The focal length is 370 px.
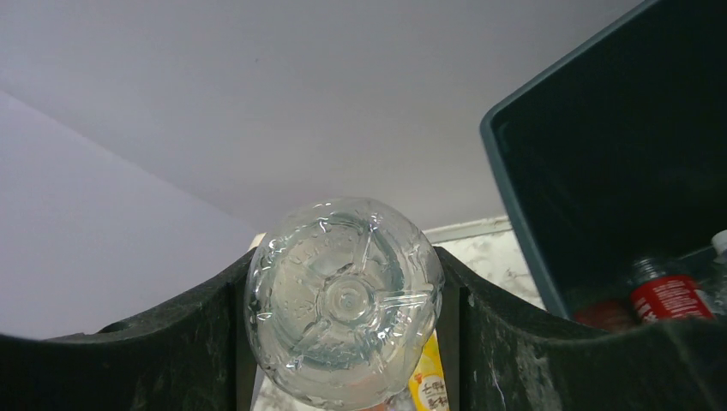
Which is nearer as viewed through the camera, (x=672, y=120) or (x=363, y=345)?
(x=363, y=345)

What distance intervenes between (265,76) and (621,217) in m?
0.506

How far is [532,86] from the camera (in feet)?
1.048

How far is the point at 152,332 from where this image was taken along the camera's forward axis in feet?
0.225

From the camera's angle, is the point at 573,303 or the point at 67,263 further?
the point at 67,263

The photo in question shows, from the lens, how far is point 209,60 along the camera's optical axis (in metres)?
0.550

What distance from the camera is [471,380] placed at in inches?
3.54

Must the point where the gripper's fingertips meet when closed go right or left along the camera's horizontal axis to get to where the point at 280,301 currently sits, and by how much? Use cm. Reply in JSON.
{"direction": "left", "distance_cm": 1.9}

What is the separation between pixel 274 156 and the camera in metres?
0.728

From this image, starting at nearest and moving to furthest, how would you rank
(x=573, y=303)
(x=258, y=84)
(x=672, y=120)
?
1. (x=573, y=303)
2. (x=672, y=120)
3. (x=258, y=84)

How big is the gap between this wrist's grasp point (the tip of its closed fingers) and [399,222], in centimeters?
3.4

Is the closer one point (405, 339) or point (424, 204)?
point (405, 339)

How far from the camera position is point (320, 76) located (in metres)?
0.529

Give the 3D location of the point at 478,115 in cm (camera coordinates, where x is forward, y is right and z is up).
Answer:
(52.5, 15.9, 13.2)

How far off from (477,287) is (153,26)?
60.4 cm

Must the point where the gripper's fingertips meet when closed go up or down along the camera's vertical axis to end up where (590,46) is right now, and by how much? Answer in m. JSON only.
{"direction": "up", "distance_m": 0.149}

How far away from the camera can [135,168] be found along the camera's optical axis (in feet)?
2.929

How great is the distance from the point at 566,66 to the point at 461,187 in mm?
377

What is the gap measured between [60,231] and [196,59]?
513 millimetres

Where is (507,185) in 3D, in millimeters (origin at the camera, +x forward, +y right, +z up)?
(279, 106, 17)

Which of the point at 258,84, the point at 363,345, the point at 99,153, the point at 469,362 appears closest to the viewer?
the point at 469,362

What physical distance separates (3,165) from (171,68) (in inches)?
17.87

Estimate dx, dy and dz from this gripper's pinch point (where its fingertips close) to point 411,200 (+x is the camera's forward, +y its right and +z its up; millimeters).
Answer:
(603, 97, 33)

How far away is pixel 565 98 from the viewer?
0.325 m

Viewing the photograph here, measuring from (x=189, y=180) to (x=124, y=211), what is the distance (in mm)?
158

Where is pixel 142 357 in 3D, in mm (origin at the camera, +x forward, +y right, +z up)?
(61, -37, -25)

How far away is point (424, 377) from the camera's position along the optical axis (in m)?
0.567
